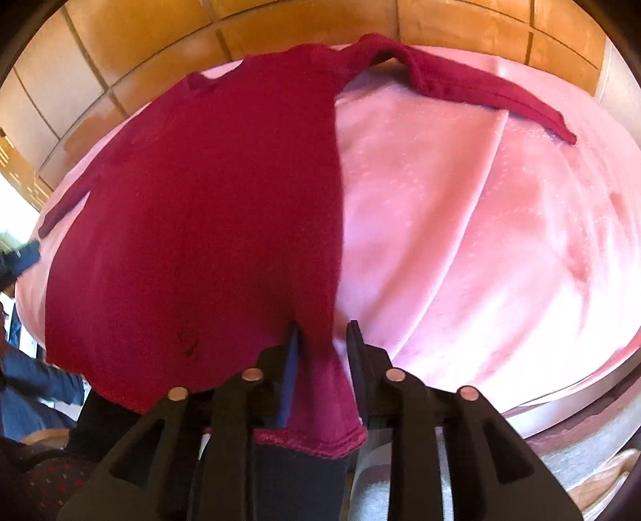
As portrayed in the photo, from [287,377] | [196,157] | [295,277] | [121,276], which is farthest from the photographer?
[196,157]

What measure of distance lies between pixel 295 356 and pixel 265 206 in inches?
3.95

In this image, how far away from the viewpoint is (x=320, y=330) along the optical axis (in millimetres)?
118

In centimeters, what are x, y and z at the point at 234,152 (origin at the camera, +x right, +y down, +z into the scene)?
(-7.2, -10.0, 18.4)

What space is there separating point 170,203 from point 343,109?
184 millimetres

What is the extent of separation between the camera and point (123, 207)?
0.191 m

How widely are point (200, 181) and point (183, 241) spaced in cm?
5.7

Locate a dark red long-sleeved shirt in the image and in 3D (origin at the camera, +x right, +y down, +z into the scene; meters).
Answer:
(192, 224), at (-0.094, -0.035, 0.167)

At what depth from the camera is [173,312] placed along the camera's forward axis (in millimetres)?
147

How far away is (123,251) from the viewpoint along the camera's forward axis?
0.556ft

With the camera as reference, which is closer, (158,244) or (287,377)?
(287,377)

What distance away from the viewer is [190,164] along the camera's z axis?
193 millimetres

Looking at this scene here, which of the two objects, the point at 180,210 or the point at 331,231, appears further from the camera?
the point at 180,210

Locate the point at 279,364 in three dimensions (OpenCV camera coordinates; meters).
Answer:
(-0.013, 0.032, 0.080)

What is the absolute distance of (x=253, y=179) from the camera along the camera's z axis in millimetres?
167

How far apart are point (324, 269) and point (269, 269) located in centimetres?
3.3

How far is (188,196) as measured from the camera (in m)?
0.178

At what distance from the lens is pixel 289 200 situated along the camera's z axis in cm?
15.2

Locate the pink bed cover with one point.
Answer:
(481, 240)
